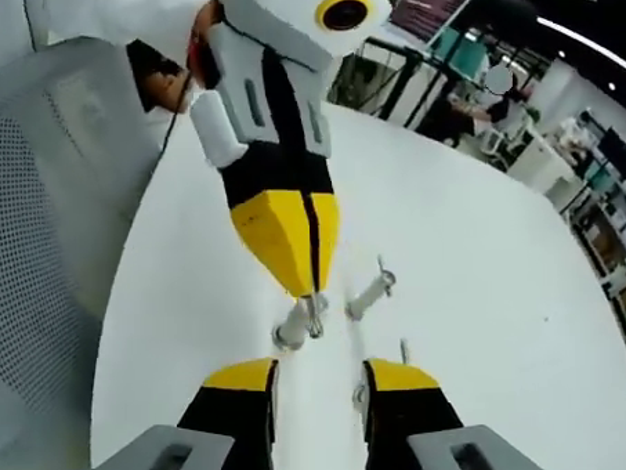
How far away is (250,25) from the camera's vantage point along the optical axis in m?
0.108

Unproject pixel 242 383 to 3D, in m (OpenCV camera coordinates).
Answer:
(-0.022, 0.048, 0.084)

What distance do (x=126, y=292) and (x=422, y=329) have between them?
0.897ft

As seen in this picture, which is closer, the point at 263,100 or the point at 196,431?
the point at 196,431

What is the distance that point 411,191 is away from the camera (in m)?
0.441

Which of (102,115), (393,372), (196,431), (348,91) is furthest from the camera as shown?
(348,91)

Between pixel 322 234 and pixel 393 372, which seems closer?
pixel 393 372

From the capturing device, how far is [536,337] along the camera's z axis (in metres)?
0.329

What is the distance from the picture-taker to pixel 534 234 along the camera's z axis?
21.96 inches

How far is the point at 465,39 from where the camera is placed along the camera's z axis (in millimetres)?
1322

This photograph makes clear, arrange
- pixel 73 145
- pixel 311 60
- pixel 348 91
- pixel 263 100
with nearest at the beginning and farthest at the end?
pixel 263 100
pixel 311 60
pixel 73 145
pixel 348 91

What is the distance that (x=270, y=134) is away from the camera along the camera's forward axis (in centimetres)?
11.9

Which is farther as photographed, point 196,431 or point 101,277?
point 101,277

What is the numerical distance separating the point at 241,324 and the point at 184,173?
0.597 feet

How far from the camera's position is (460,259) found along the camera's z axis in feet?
1.231

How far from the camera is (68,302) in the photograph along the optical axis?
17.3 centimetres

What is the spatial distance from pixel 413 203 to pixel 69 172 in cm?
42.9

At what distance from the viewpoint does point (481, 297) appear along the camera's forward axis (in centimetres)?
33.9

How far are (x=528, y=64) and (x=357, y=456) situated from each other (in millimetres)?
6066

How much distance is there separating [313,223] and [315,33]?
9.5cm

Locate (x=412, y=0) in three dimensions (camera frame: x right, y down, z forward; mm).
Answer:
(293, -671, 615)

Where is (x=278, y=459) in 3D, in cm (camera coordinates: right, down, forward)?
(-2.2, 15.4, 15.8)

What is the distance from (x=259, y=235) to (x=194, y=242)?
0.515 feet
